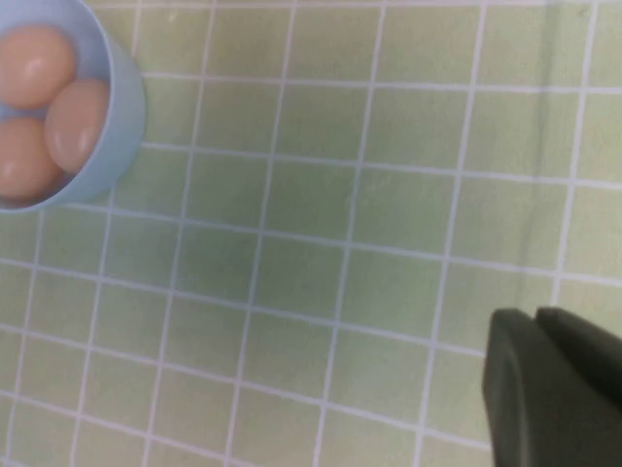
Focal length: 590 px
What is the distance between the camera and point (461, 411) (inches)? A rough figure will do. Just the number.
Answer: 11
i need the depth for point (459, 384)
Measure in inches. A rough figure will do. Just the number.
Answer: 11
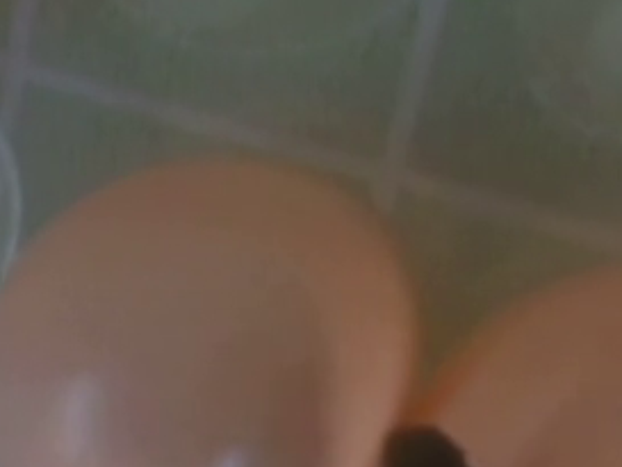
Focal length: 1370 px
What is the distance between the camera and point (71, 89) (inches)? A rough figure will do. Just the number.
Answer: 7
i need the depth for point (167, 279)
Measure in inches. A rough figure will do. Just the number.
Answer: 6
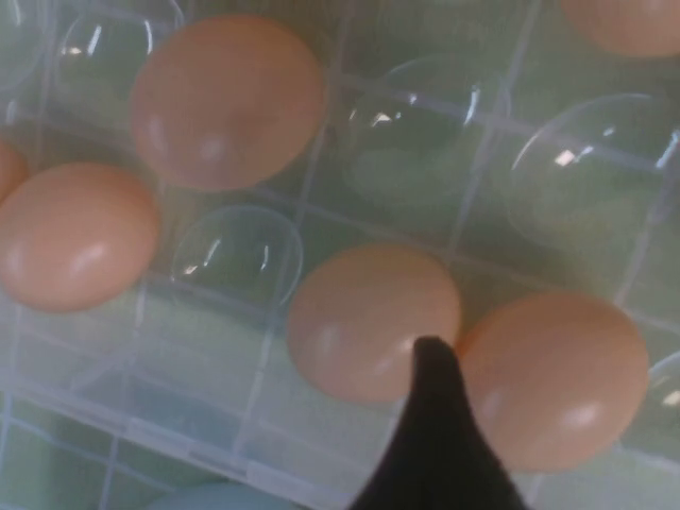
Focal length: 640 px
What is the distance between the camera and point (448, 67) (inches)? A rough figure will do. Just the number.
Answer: 7
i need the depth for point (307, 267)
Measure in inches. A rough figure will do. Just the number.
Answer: 8
